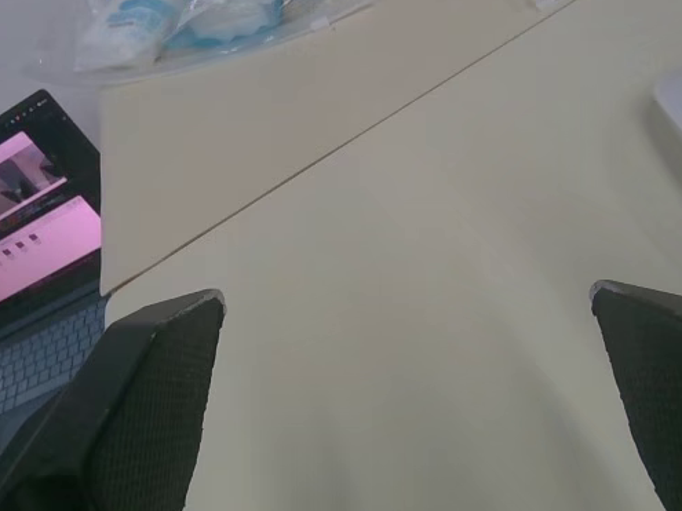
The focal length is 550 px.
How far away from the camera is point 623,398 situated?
88 millimetres

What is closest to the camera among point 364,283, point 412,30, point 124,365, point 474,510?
point 124,365

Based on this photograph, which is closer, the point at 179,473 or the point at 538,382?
the point at 179,473

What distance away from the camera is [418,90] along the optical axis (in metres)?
0.289

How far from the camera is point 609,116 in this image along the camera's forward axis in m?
0.222

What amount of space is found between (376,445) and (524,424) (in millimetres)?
50

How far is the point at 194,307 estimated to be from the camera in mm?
89

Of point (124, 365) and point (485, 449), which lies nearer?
point (124, 365)

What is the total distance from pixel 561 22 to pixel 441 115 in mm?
79

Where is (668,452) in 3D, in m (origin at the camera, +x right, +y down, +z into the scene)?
(0.047, 0.028, 0.074)

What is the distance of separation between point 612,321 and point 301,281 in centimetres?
16.6

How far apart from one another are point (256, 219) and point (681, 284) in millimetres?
193

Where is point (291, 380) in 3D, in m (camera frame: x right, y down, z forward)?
(-0.020, 0.050, 0.216)

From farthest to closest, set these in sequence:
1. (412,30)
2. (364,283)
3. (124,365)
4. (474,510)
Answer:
1. (412,30)
2. (364,283)
3. (474,510)
4. (124,365)

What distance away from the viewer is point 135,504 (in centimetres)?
6.5

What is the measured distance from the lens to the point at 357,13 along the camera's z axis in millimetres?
351

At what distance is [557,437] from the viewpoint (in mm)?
159

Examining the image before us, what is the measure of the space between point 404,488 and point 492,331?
61mm

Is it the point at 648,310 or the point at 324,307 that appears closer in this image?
the point at 648,310

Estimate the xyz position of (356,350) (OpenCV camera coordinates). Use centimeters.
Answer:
(0.6, 3.7, 21.1)

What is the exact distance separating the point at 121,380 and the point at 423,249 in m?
0.172

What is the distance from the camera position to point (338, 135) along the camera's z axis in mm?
294

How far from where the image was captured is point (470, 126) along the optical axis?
0.256 metres
